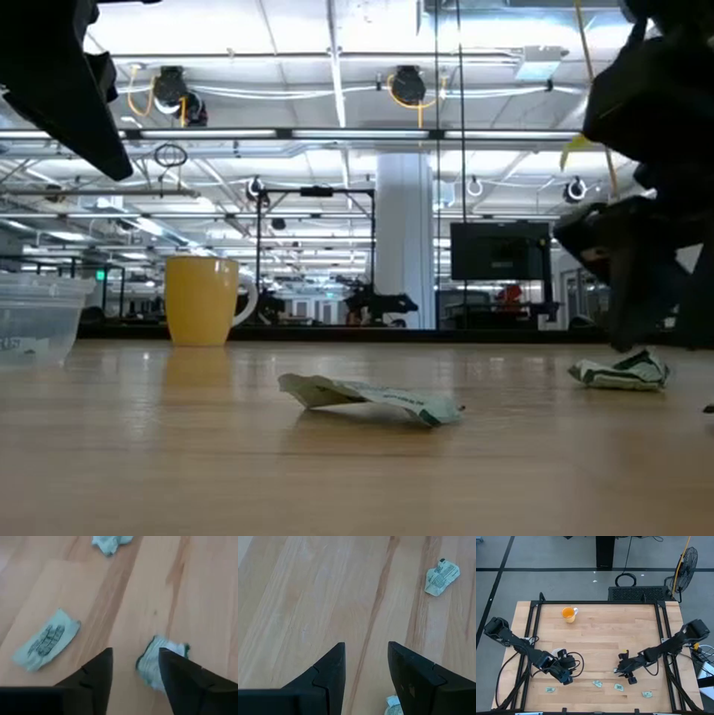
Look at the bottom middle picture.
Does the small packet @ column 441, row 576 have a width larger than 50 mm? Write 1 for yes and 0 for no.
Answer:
0
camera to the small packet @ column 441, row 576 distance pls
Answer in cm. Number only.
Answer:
23.1
